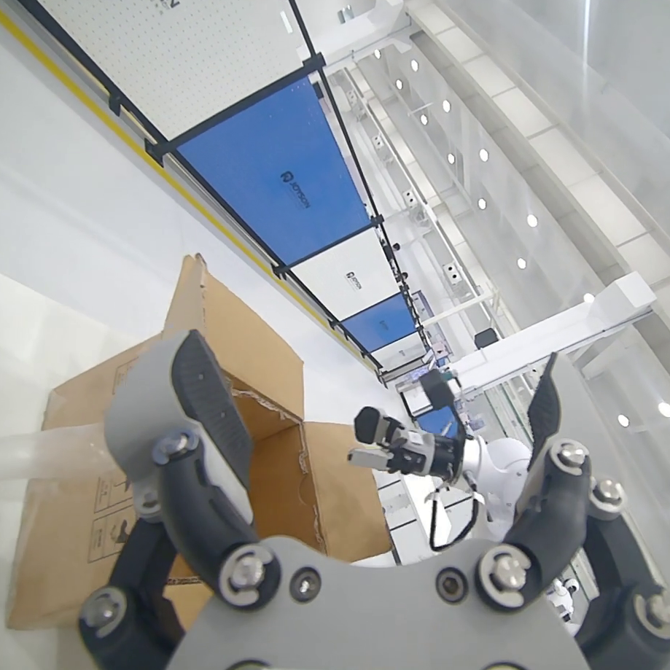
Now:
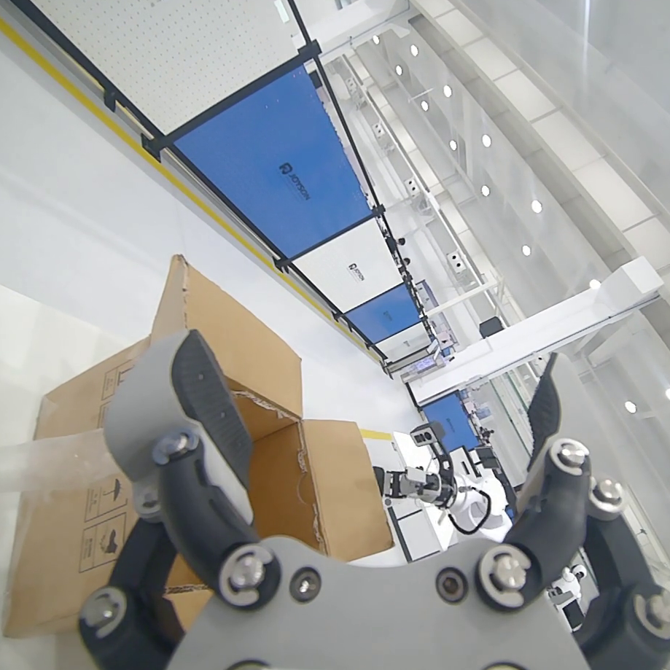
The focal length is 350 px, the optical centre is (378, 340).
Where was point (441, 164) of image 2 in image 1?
[439, 177]
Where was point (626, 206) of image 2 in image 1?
[620, 222]
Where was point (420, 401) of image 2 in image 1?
[414, 411]
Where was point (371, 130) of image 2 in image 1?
[370, 141]
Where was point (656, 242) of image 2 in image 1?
[649, 257]
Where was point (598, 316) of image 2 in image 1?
[592, 329]
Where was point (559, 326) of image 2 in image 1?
[553, 338]
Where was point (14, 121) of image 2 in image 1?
[20, 121]
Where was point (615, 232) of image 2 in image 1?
[609, 247]
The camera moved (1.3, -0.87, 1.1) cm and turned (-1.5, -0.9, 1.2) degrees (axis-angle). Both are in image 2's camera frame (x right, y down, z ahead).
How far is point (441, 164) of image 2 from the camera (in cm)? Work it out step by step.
Same point in image 1: (439, 177)
Lens distortion: small
Corrected for the turn = (439, 177) rotated by (1.5, 0.9, -1.2) degrees = (442, 164)
Disparity in x = 442 − 441 = 1 px, too small to triangulate
Estimated depth ≈ 812.0 cm
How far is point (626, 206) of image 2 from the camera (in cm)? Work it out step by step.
Same point in image 1: (620, 222)
Lens distortion: too large to triangulate
Estimated depth ≈ 524.8 cm
